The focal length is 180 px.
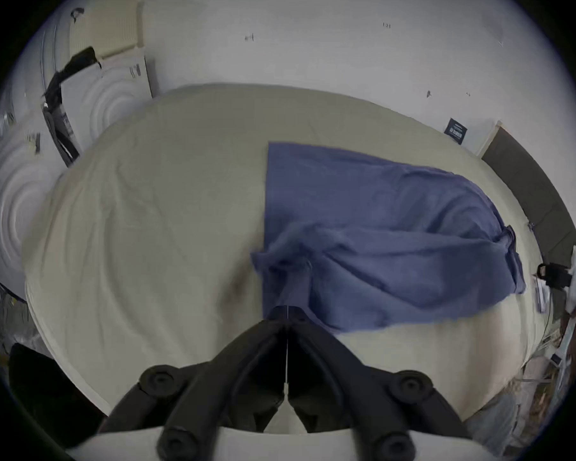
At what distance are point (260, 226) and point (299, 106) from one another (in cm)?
45.5

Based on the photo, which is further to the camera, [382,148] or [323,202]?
[382,148]

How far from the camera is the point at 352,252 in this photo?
0.187m

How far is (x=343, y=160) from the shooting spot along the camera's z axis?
28.3 cm

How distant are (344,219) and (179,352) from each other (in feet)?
0.750

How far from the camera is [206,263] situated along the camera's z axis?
0.169m

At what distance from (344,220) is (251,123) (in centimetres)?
30.8

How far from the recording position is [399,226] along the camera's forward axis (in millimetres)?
219

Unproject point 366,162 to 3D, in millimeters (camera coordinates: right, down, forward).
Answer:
(138, -120, 286)

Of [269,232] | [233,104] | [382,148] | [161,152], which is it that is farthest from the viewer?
[233,104]

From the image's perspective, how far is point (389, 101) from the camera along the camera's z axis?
2.312ft

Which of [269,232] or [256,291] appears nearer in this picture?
[256,291]

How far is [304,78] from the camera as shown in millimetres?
698

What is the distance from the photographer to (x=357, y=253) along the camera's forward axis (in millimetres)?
187

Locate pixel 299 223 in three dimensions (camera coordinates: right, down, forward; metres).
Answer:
(0.013, -0.007, 0.202)

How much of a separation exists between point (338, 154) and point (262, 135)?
0.151m

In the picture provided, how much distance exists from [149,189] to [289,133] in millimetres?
277

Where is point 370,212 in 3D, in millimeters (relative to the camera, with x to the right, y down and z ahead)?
(111, -25, 227)

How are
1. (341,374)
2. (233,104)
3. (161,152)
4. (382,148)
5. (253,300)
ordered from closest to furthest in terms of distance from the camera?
(341,374) < (253,300) < (161,152) < (382,148) < (233,104)

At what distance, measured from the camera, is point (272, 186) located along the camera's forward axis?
23.7 cm

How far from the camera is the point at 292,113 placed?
0.413 meters

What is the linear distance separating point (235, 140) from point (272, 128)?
9.0 centimetres

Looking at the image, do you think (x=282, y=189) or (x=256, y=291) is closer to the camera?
(x=256, y=291)
